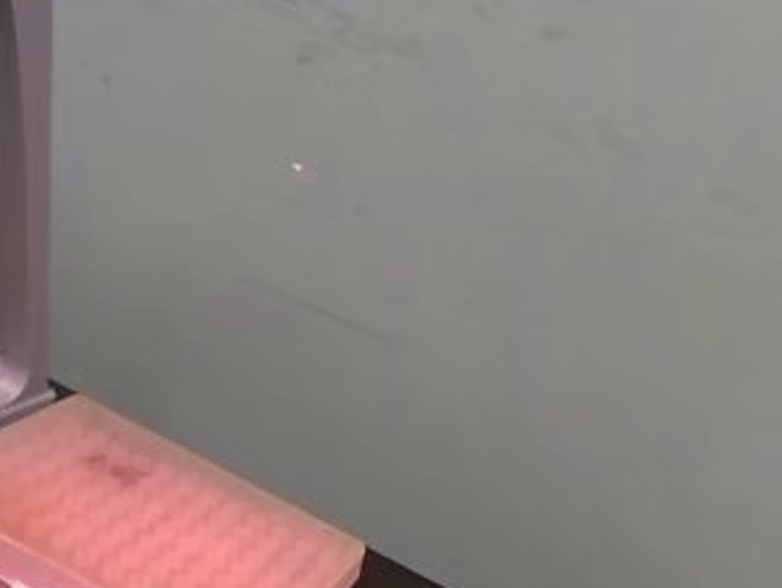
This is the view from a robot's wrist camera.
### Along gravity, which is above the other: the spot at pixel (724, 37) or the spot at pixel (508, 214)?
The spot at pixel (724, 37).

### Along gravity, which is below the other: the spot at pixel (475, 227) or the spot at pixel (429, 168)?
The spot at pixel (475, 227).

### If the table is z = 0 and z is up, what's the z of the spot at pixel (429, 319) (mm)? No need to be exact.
0 millimetres.

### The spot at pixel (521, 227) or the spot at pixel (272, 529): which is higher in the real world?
The spot at pixel (521, 227).

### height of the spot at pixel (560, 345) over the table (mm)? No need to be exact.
23 millimetres.

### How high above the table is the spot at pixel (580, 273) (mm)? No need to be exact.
70 millimetres.

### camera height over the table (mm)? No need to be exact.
232 millimetres.

